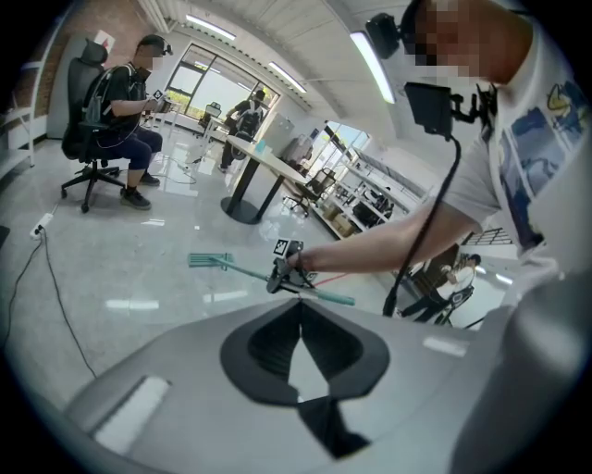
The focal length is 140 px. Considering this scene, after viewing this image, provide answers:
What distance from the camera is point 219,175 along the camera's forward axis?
6.048 feet

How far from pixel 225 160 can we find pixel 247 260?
1932 millimetres

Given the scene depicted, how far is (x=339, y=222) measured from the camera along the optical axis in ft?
7.686

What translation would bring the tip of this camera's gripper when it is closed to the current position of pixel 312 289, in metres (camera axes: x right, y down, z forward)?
(0.033, 0.097, 0.268)

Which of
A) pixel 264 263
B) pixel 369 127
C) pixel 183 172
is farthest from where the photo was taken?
pixel 369 127

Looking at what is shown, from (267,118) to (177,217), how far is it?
4.276 meters

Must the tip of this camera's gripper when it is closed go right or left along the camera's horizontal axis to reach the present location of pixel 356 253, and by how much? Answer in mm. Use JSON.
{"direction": "right", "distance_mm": 123}

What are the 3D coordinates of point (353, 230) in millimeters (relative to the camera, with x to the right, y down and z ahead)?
(946, -86, 2260)

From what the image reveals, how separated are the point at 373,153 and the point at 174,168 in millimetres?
4365

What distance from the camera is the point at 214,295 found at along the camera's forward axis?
0.721 metres

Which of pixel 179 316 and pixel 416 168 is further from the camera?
pixel 416 168

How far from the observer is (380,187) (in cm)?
200.0

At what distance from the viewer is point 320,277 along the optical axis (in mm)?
1425

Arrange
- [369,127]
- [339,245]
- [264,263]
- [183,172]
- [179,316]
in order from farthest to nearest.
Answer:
[369,127] → [183,172] → [264,263] → [179,316] → [339,245]

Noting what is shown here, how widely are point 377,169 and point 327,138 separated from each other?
2.893m

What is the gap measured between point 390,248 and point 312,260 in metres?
0.192

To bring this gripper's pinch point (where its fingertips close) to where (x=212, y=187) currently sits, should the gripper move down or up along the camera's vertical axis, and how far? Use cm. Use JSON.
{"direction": "up", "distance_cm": 65.1}

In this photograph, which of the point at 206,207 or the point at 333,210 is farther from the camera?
the point at 333,210

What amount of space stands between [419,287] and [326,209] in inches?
112.43

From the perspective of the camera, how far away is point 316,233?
224.2cm

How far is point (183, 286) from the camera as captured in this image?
639 millimetres

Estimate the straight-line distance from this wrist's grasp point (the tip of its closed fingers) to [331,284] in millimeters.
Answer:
1449

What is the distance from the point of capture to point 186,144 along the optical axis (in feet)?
6.478

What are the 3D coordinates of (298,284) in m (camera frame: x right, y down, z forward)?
(0.002, 0.145, 0.402)

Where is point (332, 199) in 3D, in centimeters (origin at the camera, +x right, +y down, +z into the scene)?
(68.9, -72.3, 266.8)

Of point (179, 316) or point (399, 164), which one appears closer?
point (179, 316)

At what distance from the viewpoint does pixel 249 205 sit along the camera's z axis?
1.678 m
